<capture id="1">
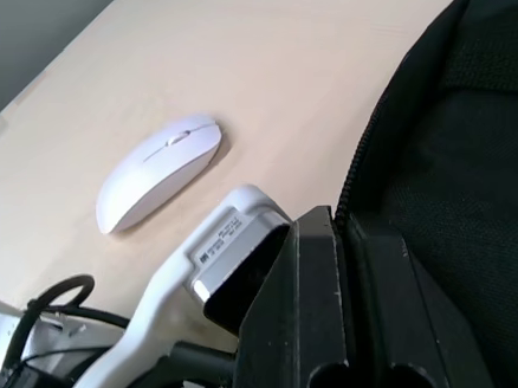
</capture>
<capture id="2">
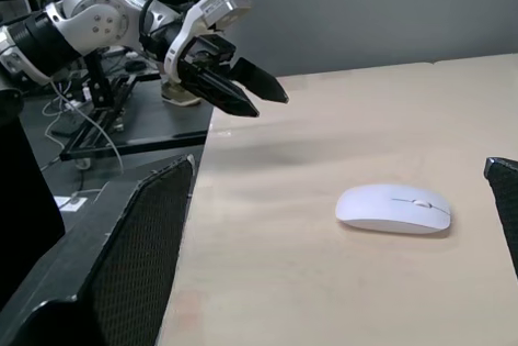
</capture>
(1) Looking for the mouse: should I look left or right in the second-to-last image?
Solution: Left.
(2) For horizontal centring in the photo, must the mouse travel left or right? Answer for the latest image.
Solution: Left.
